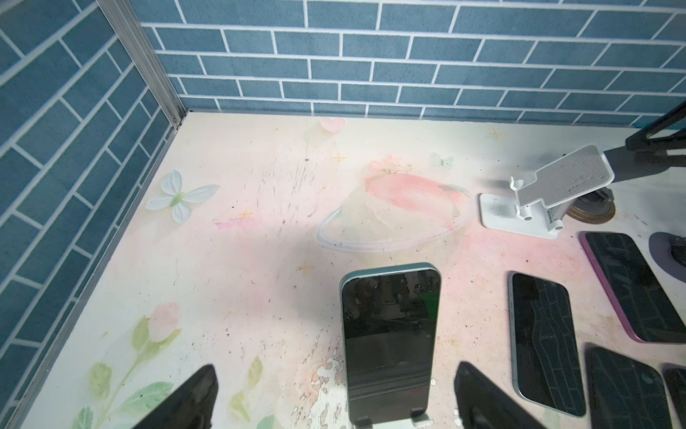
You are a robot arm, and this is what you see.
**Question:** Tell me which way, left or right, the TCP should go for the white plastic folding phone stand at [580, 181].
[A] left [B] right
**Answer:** B

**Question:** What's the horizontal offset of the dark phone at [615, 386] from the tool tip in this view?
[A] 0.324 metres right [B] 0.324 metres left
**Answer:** A

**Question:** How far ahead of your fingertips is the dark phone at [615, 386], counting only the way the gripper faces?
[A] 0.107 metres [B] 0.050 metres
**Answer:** A

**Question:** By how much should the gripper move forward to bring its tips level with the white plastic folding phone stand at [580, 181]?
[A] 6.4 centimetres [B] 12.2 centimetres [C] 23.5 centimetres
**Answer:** C

